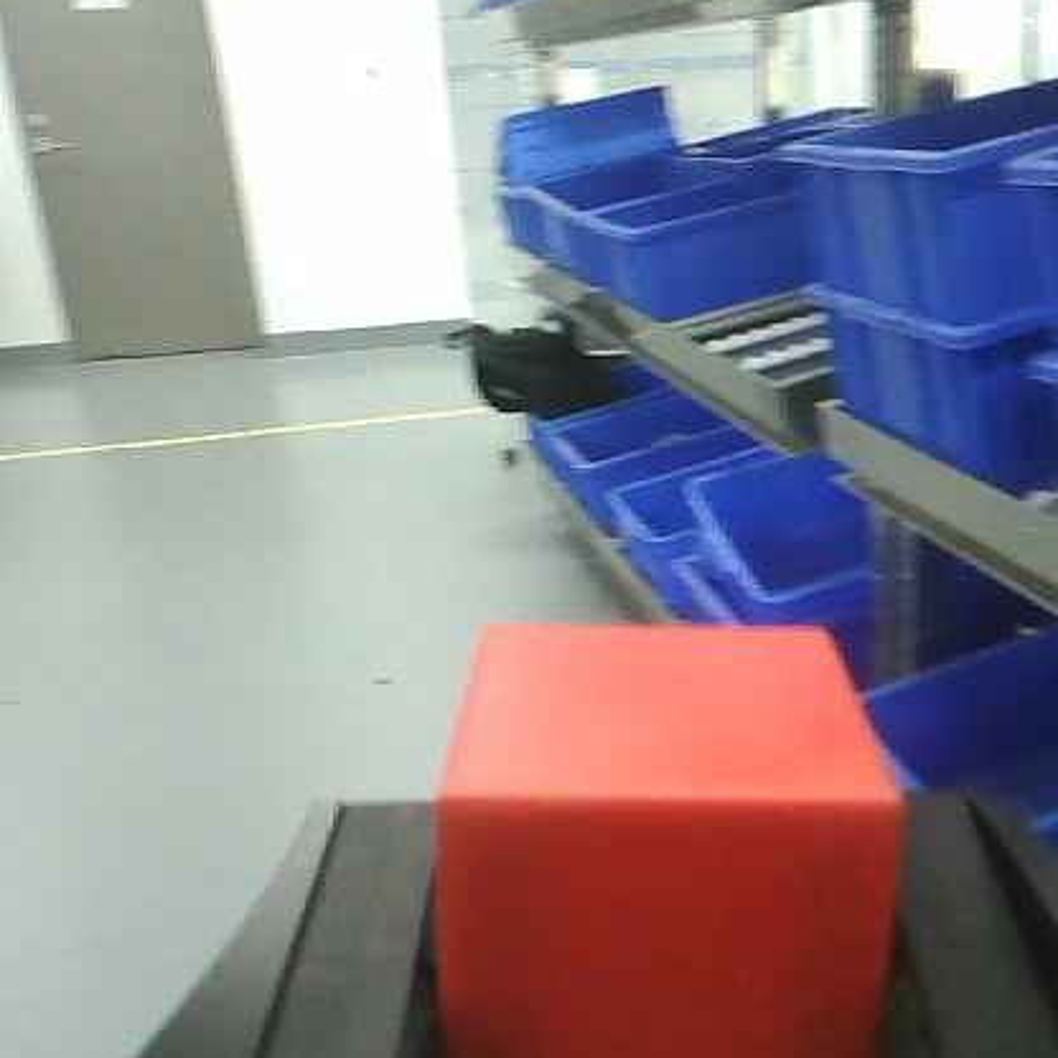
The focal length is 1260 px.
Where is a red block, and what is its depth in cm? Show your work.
Position in the image: (670, 812)
Endpoints: (438, 899), (893, 899)
Size in pixels = 893 - 438 = 455 px
Actual size: about 3.3 cm
Distance = focal length * actual size / size in pixels = 1260 * 3.3 / 455 = 9.1 cm
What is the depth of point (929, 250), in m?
1.081
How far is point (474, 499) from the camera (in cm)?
448.7
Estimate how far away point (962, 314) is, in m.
1.076
